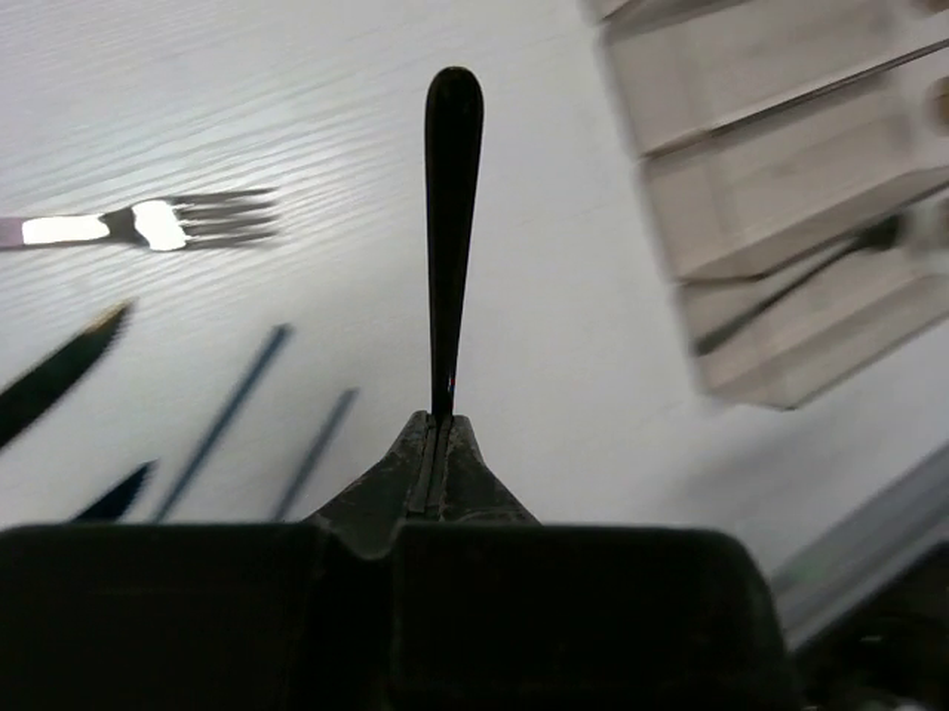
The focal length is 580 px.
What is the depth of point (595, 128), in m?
0.334
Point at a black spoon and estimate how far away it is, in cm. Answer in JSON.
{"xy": [881, 236], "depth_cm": 42.2}
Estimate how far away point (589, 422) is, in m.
0.351
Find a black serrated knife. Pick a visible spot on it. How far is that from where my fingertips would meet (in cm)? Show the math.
Where the fingertips would meet: at (442, 426), depth: about 14.9 cm
Black serrated knife: at (34, 393), depth: about 24.9 cm
Forward = object depth - fingertip depth = 24.9 - 14.9 = 10.0 cm
Right of the fingertips: about -18.0 cm
Down from the fingertips: about -0.3 cm
Total distance = sqrt(forward^2 + right^2 + down^2) = sqrt(10.0^2 + (-18.0)^2 + (-0.3)^2) = 20.6 cm
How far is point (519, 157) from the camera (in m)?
0.320
